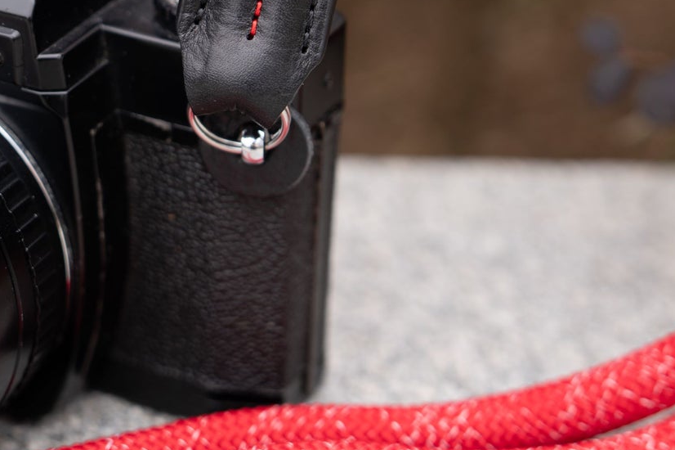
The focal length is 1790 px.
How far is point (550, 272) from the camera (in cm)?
35.5
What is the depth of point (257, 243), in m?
0.29
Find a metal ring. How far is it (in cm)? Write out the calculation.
Position in the image: (247, 137)
Edges: (191, 129), (284, 140)
Apparent span = √((284 − 191)² + (140 − 129)²) = 94 px
Physical span ≈ 1.4 cm
Distance from the camera = focal length × physical span ÷ apparent span = 1790 × 1.4 ÷ 94 = 26.7 cm
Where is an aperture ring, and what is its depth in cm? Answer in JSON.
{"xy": [11, 201], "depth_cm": 27.2}
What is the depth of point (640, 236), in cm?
36.9
